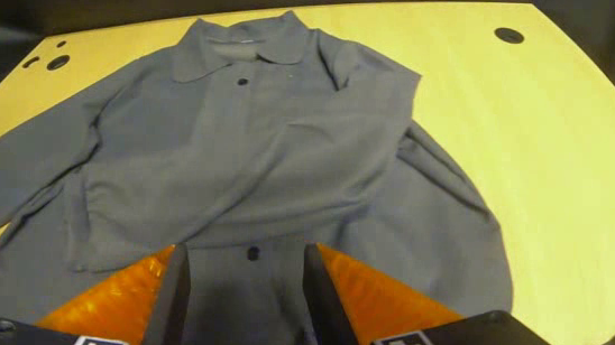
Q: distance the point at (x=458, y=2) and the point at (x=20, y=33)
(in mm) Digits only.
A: 1010
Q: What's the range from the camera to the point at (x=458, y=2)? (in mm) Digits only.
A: 620
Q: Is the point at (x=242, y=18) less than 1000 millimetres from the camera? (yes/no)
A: yes
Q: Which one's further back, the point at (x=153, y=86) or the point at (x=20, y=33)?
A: point at (x=20, y=33)
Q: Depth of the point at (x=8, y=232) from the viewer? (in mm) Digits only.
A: 309
